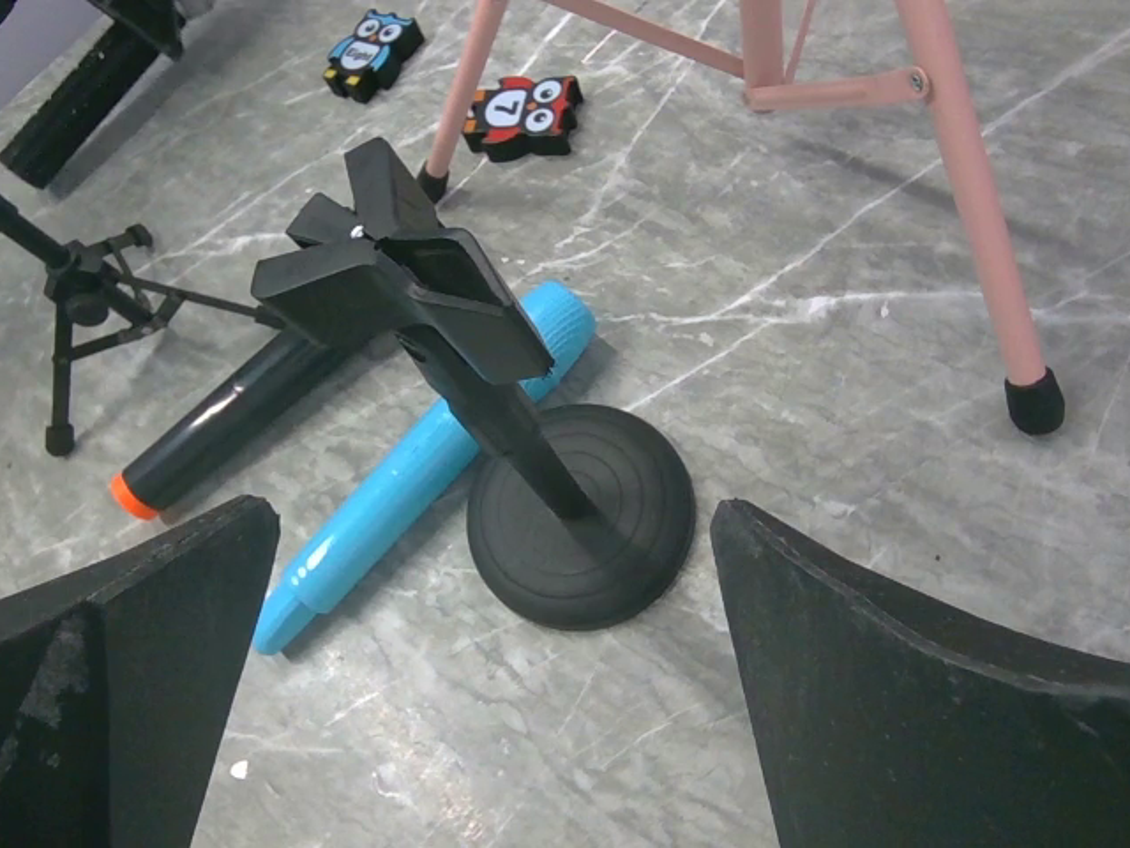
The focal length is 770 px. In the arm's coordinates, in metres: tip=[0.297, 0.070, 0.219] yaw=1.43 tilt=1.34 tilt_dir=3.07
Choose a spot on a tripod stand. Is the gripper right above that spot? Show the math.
Tripod stand: pixel (94, 290)
Spot straight below the gripper: (659, 674)
Offset right in the image ≈ -0.304 m
Offset up in the image ≈ 0.222 m
Image right, in the arm's axes = (cos(yaw), sin(yaw)) = (cos(1.43), sin(1.43)) = (0.140, 0.990)
Image up, in the arm's axes = (-sin(yaw), cos(yaw)) = (-0.990, 0.140)
Move = offset right · image right + offset up · image up = -0.304 · (0.140, 0.990) + 0.222 · (-0.990, 0.140) = (-0.262, -0.270) m
New position = tip + move = (0.297, 0.070) + (-0.262, -0.270) = (0.035, -0.200) m
Distance to move = √((-0.262)² + (-0.270)²) = 0.376 m
Lined up (within 0.02 m)? 0.376 ≥ 0.02, so no
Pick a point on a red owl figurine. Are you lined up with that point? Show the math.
Red owl figurine: pixel (521, 122)
Spot straight below the gripper: (659, 674)
Offset right in the image ≈ -0.054 m
Offset up in the image ≈ 0.325 m
Image right, in the arm's axes = (cos(yaw), sin(yaw)) = (cos(1.43), sin(1.43)) = (0.140, 0.990)
Image up, in the arm's axes = (-sin(yaw), cos(yaw)) = (-0.990, 0.140)
Move = offset right · image right + offset up · image up = -0.054 · (0.140, 0.990) + 0.325 · (-0.990, 0.140) = (-0.329, -0.008) m
New position = tip + move = (0.297, 0.070) + (-0.329, -0.008) = (-0.032, 0.062) m
Distance to move = √((-0.329)² + (-0.008)²) = 0.329 m
Lined up (within 0.02 m)? 0.329 ≥ 0.02, so no
